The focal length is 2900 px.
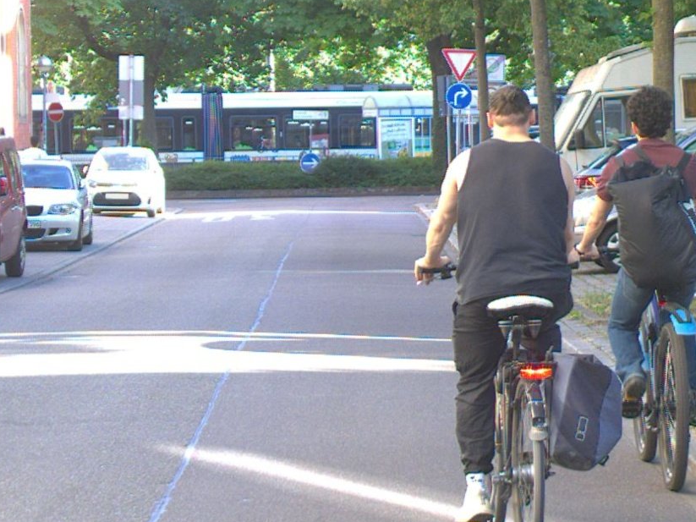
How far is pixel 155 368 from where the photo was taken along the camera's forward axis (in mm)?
19229

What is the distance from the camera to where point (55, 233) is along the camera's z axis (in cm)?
3717

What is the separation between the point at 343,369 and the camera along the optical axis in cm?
1907

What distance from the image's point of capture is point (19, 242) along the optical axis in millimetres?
33824

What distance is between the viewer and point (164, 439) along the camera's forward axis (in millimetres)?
14763

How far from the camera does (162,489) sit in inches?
505
